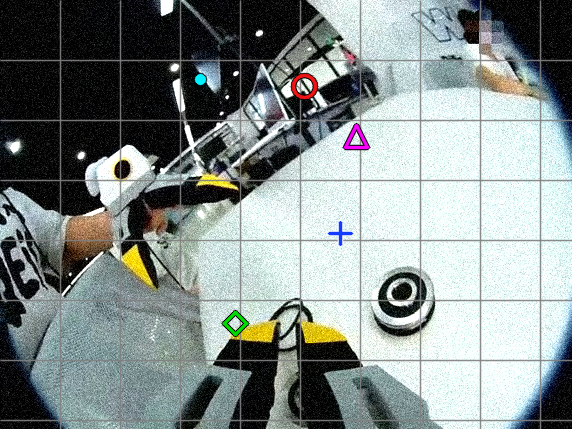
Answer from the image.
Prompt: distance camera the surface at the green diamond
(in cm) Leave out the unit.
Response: 17.6

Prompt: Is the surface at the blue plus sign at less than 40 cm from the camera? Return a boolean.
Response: True

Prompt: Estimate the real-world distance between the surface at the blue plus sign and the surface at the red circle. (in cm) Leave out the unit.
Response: 372.4

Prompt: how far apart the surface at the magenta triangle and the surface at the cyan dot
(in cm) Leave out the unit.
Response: 314.1

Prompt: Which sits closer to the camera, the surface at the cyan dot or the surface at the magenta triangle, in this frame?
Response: surface at the magenta triangle

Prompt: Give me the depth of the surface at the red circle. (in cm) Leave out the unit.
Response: 281.7

